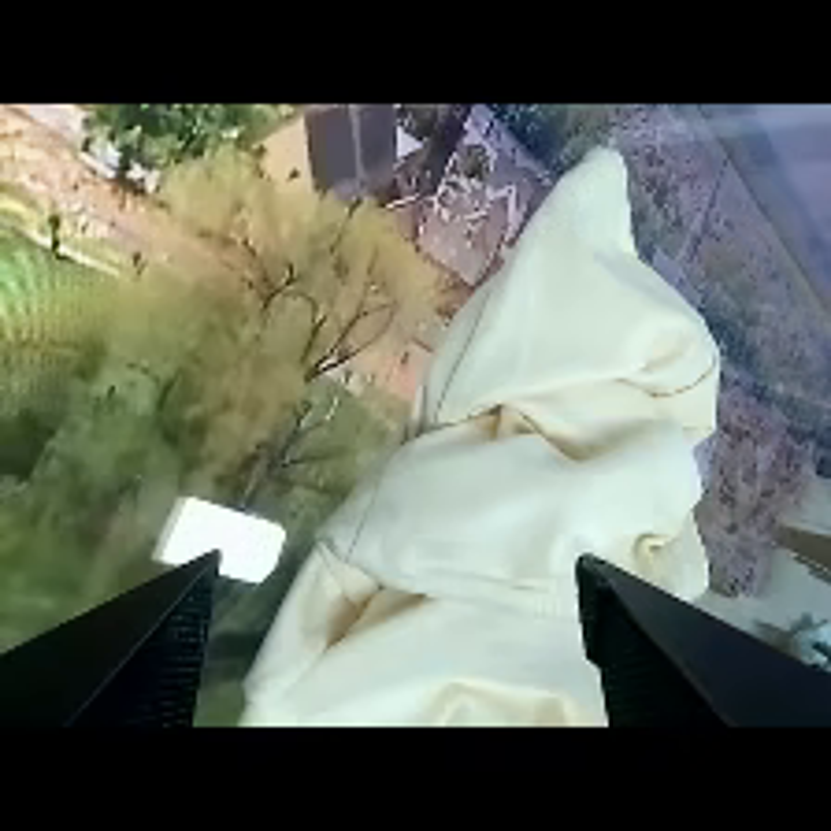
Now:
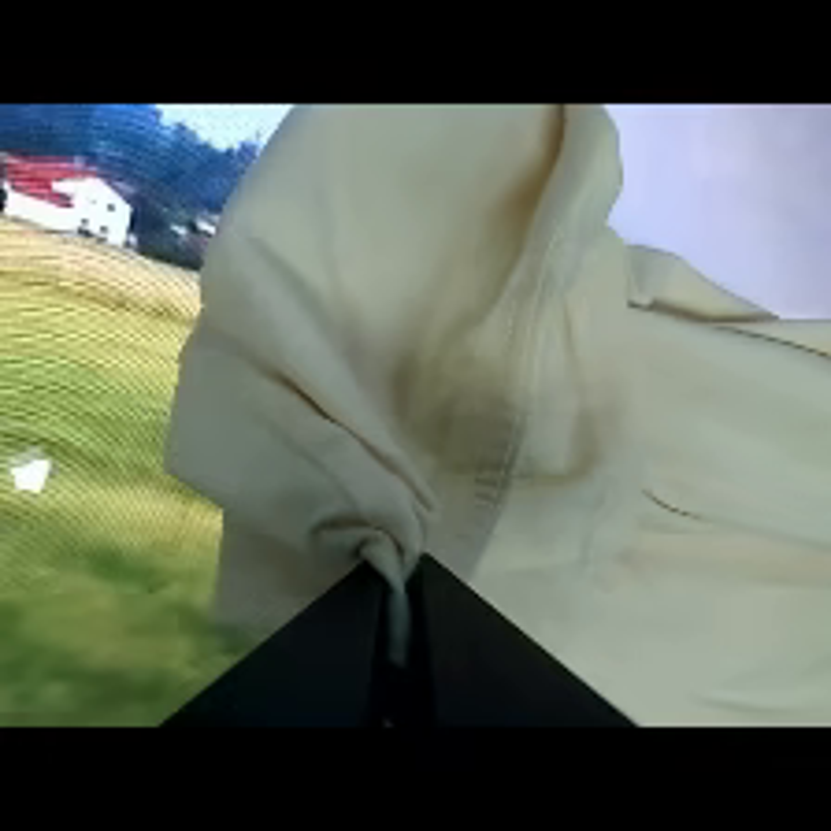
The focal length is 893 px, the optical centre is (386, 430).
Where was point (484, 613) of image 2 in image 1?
on the gripper
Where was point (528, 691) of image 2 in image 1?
on the gripper
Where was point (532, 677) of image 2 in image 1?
on the gripper
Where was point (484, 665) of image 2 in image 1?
on the gripper
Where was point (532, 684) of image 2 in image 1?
on the gripper
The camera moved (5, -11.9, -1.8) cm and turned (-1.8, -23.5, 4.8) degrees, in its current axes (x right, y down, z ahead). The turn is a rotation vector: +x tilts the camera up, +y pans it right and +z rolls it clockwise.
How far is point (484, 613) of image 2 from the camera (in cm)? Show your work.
Match in image 1: it moves with the camera, so can't triangulate
Depth ~ 13.4 cm
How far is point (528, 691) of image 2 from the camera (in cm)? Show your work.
Match in image 1: it moves with the camera, so can't triangulate
Depth ~ 10.8 cm
